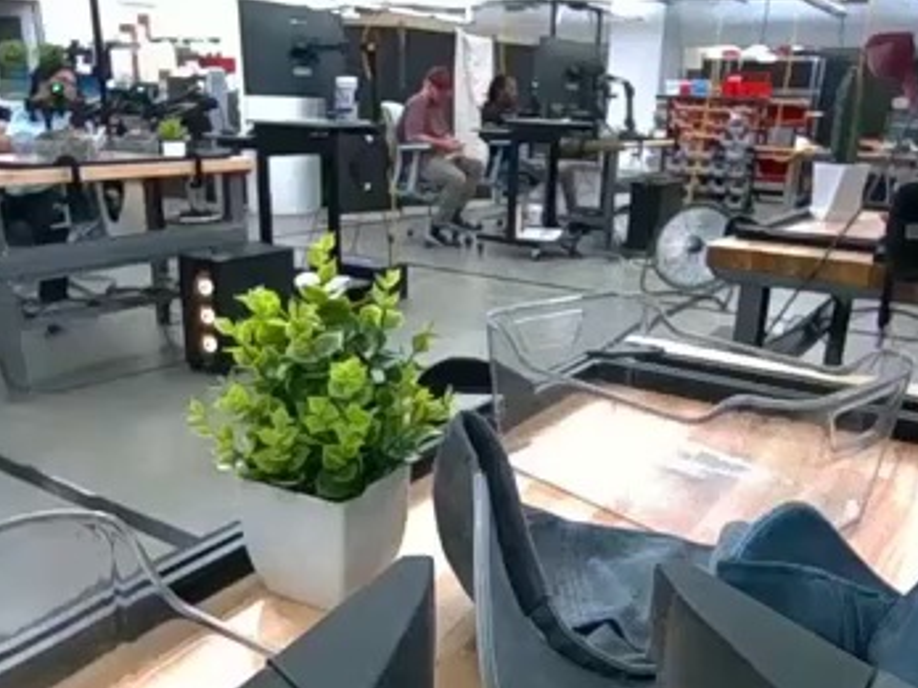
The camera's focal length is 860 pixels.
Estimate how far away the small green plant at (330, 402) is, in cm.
41.3
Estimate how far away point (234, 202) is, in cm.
373.3
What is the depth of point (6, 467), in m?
2.67
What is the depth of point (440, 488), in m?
0.42
